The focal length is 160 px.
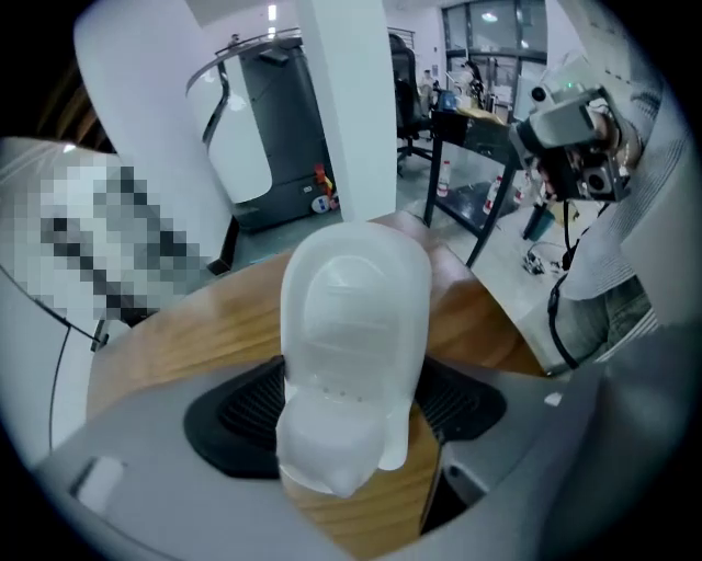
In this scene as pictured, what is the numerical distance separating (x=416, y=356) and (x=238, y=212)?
123.3cm

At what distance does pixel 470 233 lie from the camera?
1159 mm

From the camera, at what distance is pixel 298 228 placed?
1.027 metres

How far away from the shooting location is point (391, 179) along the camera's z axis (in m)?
0.622

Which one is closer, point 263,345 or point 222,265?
point 263,345

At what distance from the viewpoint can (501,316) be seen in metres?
0.134

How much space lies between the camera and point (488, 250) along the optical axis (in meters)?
1.052

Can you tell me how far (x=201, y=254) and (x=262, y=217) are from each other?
1.460 ft

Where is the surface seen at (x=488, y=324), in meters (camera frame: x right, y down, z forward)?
(0.136, 0.046, 0.133)

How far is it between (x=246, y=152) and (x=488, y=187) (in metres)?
1.718

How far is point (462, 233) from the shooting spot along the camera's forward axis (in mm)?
1166

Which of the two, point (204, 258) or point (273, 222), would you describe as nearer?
point (204, 258)

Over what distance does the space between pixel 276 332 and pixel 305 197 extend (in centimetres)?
98.2

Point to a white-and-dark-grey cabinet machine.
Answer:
(257, 133)

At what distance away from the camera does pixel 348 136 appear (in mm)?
448

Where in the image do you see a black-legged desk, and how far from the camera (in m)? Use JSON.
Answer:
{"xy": [473, 142], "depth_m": 0.530}

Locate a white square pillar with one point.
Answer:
(346, 109)

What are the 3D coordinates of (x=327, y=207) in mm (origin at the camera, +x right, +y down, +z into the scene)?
(-157, -468, 1038)

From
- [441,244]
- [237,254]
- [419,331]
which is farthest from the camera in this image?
[237,254]

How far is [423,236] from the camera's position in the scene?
0.705 ft
